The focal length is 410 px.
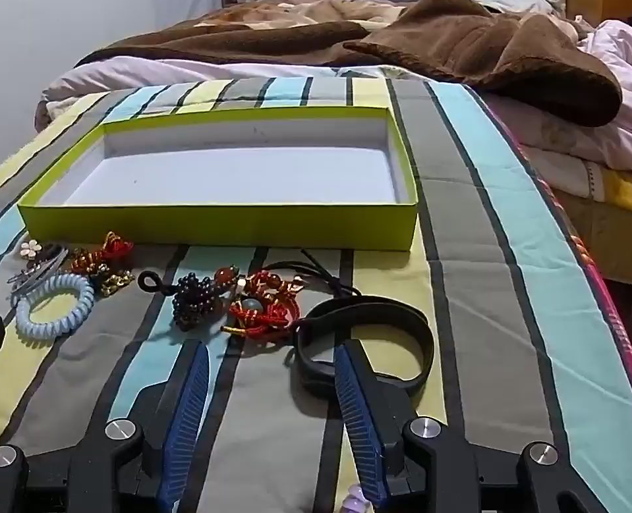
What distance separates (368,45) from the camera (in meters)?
0.693

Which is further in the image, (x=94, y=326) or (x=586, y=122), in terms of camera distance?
(x=586, y=122)

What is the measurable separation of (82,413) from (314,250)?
0.160 meters

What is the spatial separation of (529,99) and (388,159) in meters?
0.404

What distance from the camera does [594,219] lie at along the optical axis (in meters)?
0.555

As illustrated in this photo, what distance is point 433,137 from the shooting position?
36.3cm

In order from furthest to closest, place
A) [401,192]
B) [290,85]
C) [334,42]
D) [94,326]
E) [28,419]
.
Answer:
[334,42] > [290,85] > [401,192] > [94,326] > [28,419]

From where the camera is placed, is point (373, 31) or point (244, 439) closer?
point (244, 439)

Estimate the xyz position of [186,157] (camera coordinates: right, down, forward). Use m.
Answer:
(-0.114, -0.089, 0.341)

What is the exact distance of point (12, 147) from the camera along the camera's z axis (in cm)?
115.8

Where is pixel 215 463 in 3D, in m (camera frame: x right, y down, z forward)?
(-0.038, 0.084, 0.145)

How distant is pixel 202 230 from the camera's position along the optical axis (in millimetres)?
241

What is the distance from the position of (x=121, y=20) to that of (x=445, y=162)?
186.8 centimetres

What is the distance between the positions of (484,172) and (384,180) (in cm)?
8.8

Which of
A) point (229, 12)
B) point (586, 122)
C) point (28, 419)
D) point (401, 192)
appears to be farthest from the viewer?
point (229, 12)

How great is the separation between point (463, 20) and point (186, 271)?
77.1 cm

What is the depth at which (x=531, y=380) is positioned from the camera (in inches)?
6.68

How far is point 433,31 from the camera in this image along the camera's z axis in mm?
713

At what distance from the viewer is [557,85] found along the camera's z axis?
0.499m

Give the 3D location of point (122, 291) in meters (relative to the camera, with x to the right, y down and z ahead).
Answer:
(-0.114, 0.021, 0.222)

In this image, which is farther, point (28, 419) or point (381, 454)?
point (28, 419)

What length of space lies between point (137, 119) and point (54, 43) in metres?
1.406

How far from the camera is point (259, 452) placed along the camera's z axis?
5.90 inches
